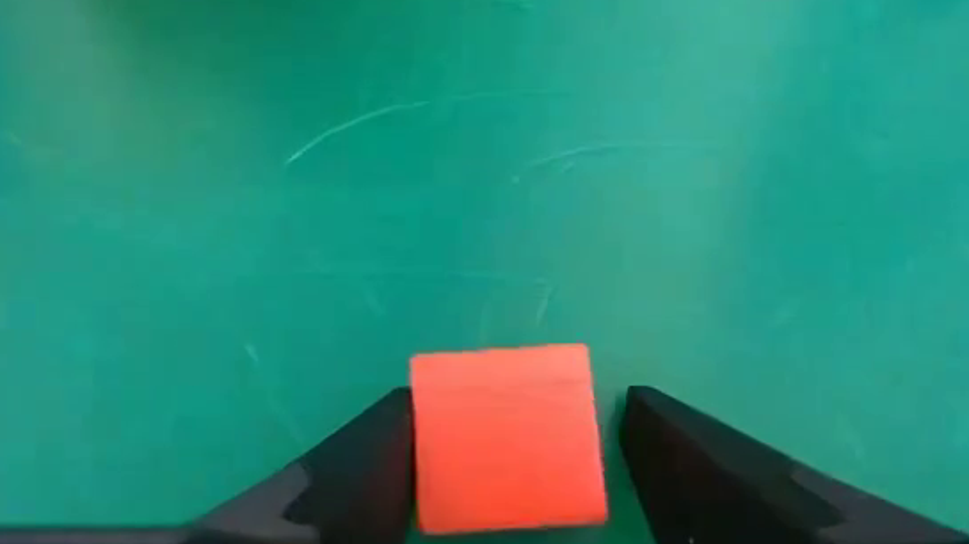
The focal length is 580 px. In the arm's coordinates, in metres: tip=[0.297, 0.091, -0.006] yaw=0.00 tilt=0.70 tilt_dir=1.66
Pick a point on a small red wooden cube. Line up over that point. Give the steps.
Small red wooden cube: at (505, 438)
Where the gripper would land: (520, 409)
Offset right in the image ≈ -0.003 m
Offset up in the image ≈ -0.008 m
Image right, in the arm's axes = (cos(yaw), sin(yaw)) = (cos(0.00), sin(0.00)) = (1.000, 0.000)
Image up, in the arm's axes = (-sin(yaw), cos(yaw)) = (0.000, 1.000)
Move = offset right × image right + offset up × image up = -0.003 × (1.000, 0.000) + (-0.008) × (0.000, 1.000) = (-0.003, -0.008) m
New position = tip + move = (0.297, 0.091) + (-0.003, -0.008) = (0.294, 0.083) m
Length of the move = √((-0.003)² + (-0.008)²) = 0.009 m
Already lined up (within 0.02 m)? 0.009 < 0.02, so yes
